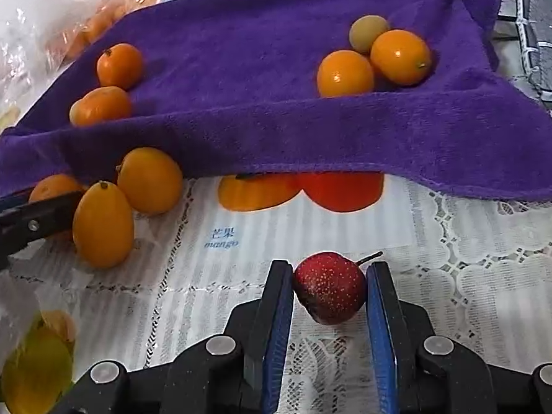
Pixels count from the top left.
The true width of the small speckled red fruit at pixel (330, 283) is 2 centimeters.
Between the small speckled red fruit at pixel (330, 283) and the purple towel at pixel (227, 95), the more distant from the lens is the purple towel.
